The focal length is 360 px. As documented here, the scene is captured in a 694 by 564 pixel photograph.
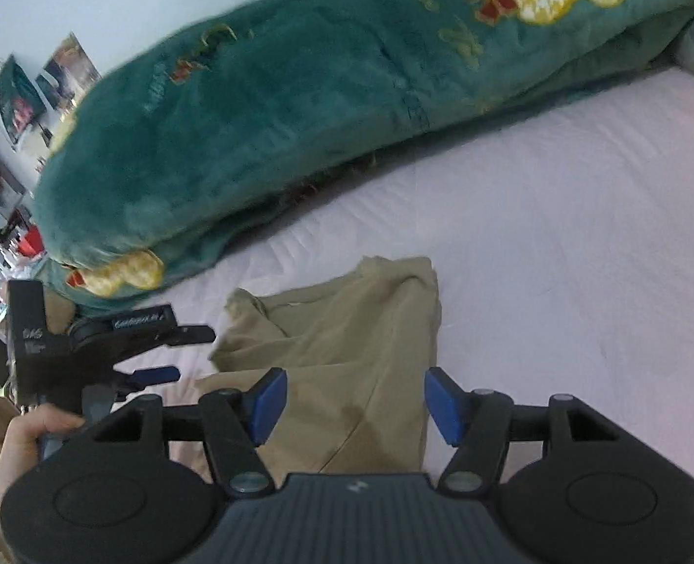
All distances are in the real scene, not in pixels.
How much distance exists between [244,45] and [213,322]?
0.404m

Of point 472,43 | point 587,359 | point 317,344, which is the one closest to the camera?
point 587,359

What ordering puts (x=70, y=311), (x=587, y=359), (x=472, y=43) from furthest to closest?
(x=70, y=311) → (x=472, y=43) → (x=587, y=359)

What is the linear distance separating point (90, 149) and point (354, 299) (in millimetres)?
542

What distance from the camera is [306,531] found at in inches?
1.73

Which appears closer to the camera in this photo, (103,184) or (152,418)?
(152,418)

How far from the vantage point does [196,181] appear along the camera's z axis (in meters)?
0.461

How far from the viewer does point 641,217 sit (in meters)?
0.237

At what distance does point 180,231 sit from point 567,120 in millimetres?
583

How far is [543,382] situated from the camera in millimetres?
197

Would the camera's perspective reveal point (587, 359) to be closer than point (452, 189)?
Yes

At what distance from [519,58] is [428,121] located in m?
0.169

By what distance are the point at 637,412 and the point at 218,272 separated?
529 mm

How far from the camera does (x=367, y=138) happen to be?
1.584 feet

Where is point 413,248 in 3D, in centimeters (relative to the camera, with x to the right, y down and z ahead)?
(6.4, -3.3, 35.6)

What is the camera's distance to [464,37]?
15.65 inches

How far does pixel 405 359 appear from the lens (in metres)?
0.216

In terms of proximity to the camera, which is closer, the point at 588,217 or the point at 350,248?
the point at 588,217

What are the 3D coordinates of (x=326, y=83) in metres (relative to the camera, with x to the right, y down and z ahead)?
(-0.029, -0.259, 0.430)

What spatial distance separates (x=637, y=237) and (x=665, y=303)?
2.84 inches

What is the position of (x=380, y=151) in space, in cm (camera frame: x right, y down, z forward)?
(5.2, -20.9, 56.4)

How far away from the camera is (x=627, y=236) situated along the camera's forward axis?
0.234m

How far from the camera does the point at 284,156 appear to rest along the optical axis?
0.468 metres
